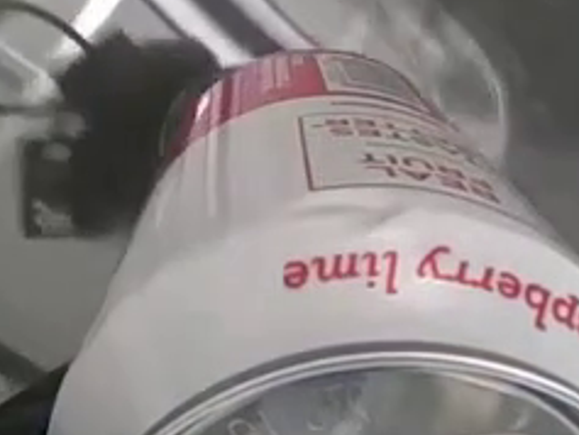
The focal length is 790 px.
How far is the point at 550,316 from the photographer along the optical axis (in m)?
0.09

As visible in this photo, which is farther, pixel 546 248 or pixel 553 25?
pixel 553 25

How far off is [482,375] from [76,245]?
7.01 inches

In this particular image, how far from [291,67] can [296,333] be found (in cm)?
8.2

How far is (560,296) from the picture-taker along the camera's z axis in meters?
0.09

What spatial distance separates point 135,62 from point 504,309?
0.561 feet

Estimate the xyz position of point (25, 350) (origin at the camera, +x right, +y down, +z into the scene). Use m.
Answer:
(-0.080, 0.041, 0.238)

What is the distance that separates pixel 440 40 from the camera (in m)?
0.24

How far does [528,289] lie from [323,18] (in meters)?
0.17

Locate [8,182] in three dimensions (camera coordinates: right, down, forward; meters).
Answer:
(-0.082, -0.010, 0.230)

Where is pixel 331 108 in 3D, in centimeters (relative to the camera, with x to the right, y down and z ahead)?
(0.6, -1.6, 12.0)

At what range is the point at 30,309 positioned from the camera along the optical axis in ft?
0.77

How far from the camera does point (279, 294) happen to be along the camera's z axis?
0.08m

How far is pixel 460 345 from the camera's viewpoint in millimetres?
77

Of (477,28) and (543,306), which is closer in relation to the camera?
(543,306)

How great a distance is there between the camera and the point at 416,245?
84mm

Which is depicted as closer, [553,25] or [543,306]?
[543,306]

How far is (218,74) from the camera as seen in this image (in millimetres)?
234

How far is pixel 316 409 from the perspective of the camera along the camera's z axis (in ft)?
0.26

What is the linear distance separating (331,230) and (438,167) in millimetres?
25

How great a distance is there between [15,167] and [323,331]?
17.7 cm
